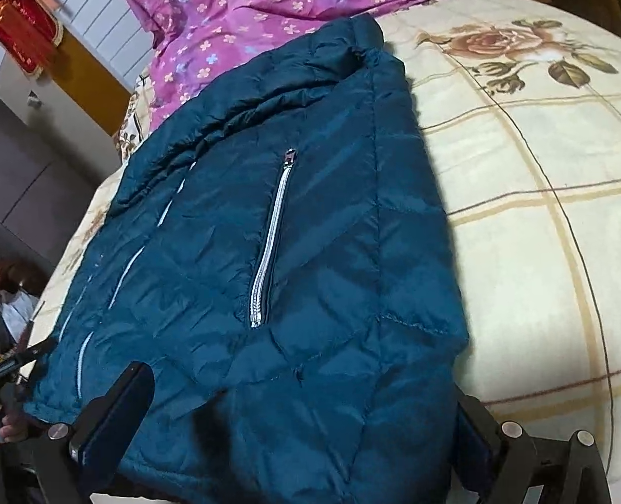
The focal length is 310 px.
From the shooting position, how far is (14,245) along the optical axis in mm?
999

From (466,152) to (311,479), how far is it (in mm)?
195

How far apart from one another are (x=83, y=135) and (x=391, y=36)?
73.47 inches

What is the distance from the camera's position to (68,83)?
3.684 ft

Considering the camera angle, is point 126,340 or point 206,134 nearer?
point 126,340

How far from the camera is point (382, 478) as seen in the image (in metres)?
0.067

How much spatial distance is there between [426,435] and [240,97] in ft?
1.230

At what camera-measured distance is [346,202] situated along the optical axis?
0.546 feet

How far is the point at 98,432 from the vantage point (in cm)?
5.8

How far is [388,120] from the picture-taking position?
0.200m

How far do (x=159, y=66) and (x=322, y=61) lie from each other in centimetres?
93.7

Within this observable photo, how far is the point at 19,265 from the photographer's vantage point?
1.043 metres

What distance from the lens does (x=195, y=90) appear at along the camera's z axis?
0.840m

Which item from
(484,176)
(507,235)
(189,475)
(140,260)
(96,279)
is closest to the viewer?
(189,475)

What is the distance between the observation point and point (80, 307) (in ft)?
1.016

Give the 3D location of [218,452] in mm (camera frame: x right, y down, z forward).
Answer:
(-33, 75, 95)

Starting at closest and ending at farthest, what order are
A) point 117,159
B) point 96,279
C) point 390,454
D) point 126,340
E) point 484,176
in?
point 390,454
point 484,176
point 126,340
point 96,279
point 117,159

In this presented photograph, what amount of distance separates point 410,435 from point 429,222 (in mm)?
90

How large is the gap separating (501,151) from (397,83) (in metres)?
0.121

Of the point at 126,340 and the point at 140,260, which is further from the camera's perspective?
the point at 140,260

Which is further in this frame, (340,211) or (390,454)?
(340,211)

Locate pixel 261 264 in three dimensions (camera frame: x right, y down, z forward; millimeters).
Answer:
(-27, 7, 168)

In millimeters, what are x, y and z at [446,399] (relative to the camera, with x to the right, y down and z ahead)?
(43, 44, 81)
